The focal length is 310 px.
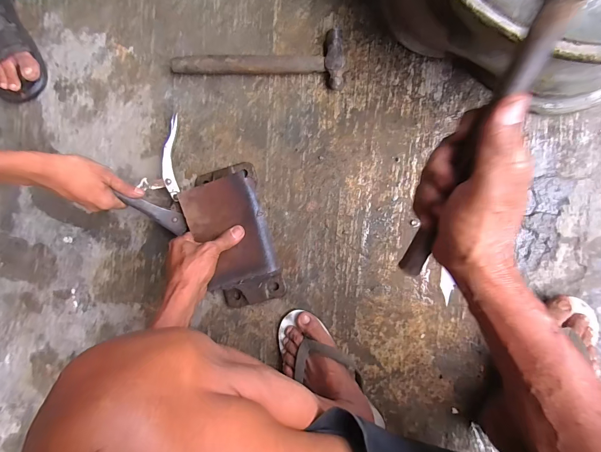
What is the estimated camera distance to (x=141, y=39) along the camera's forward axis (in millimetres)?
560

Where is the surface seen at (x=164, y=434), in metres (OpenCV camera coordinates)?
(-0.078, 0.119, 0.178)

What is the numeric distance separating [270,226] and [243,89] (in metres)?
0.24

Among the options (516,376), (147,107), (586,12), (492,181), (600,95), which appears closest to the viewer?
(492,181)

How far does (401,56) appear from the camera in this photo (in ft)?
1.65

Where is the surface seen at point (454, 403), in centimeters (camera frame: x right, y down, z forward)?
(25.5, 29.3, 51.4)

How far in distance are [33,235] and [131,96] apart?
0.34m

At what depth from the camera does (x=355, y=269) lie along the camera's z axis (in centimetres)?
52.2

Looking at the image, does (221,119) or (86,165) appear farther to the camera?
(221,119)

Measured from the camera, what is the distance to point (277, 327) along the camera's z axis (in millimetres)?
548

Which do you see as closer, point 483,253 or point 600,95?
point 483,253

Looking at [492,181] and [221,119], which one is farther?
[221,119]

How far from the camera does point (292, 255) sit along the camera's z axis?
538 millimetres

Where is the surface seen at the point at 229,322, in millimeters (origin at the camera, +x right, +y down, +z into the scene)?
(-129, 174, 559)

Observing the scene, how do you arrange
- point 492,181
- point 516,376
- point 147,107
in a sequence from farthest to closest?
point 147,107
point 516,376
point 492,181

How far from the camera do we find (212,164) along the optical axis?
21.74 inches

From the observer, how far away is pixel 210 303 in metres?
0.57

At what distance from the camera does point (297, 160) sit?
0.53m

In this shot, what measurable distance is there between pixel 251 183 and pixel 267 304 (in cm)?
21.4

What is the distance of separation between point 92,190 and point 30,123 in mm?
302

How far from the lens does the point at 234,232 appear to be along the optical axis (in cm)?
48.6

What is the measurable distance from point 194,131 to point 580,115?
622mm

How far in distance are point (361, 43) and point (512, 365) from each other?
0.49m
